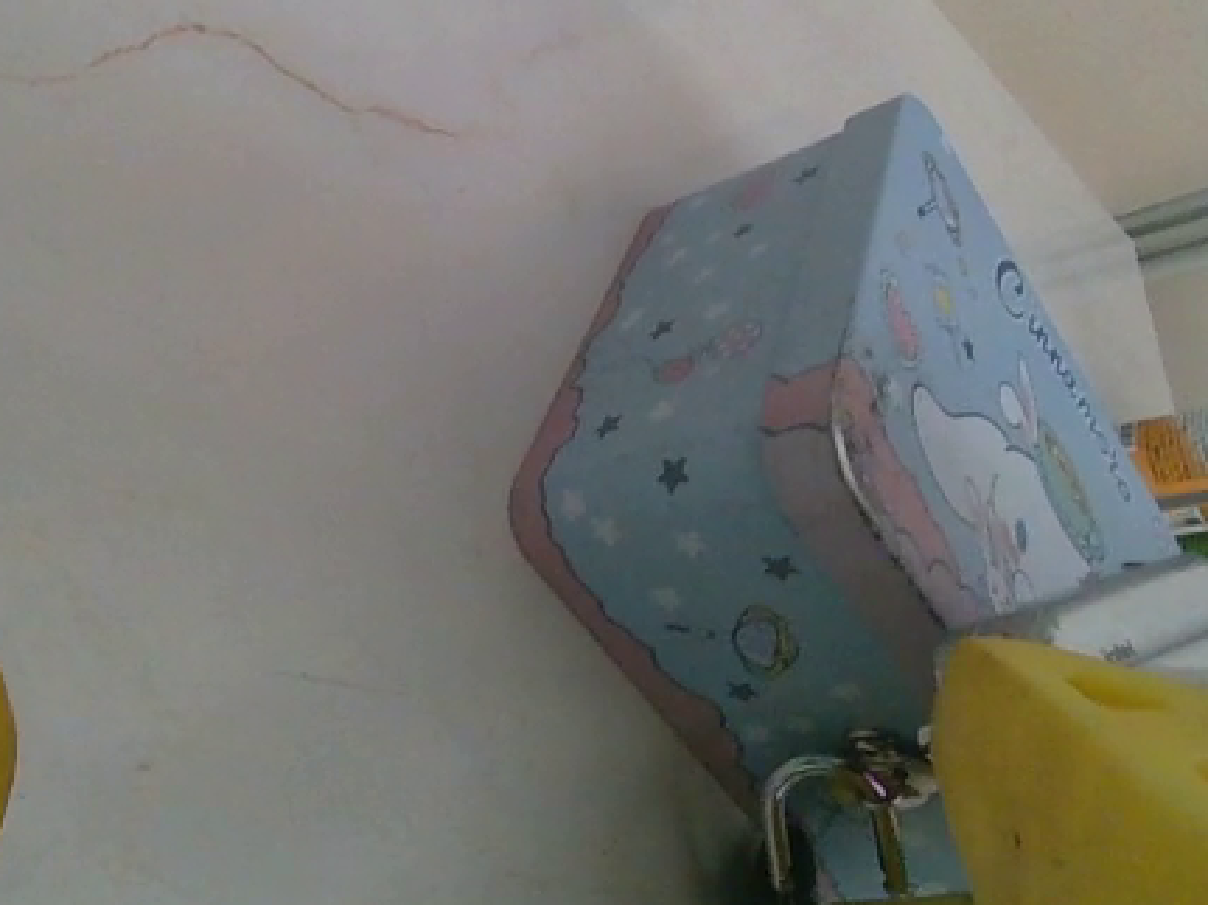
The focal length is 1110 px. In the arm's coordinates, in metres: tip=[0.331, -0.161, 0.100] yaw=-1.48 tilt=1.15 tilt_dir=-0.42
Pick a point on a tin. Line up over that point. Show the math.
Tin: pixel (788, 432)
Where the gripper would land: (4, 756)
Error right in the image ≈ 0.094 m
Error up in the image ≈ 0.052 m
Image right, in the arm's axes = (cos(yaw), sin(yaw)) = (cos(-1.48), sin(-1.48)) = (0.091, -0.996)
Image up, in the arm's axes = (-sin(yaw), cos(yaw)) = (0.996, 0.091)
Move = error right * image right + error up * image up = 0.094 * (0.091, -0.996) + 0.052 * (0.996, 0.091) = (0.060, -0.089) m
Goal = tip + move = (0.331, -0.161) + (0.060, -0.089) = (0.391, -0.250) m
Distance to move = sqrt(0.060^2 + (-0.089)^2) = 0.107 m
Already lined up (within 0.02 m)? 0.107 >= 0.02, so no
